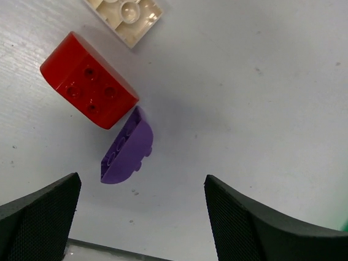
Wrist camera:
<question>what's the side-to-side gap from the fingers to the cream brick at <127, 13>
I need it in millimeters.</question>
<answer>Close to 10 mm left.</answer>
<question>For alignment with the red brick at <88, 89>, what lateral step should the arm take? I need it in millimeters.</question>
<answer>About 34 mm left.</answer>
<question>How far left or right of the fingertips is the purple brick at <127, 147>? I need it in millimeters.</question>
<answer>12 mm left or so.</answer>
<question>how far away is the cream brick at <127, 13> from the camera in this shot
I need it in millimeters.</question>
<answer>Maybe 150 mm.</answer>
<question>What distance along the pointing axis separates the jaws from the red brick at <88, 89>? I need it in millimeters.</question>
<answer>Around 42 mm forward.</answer>
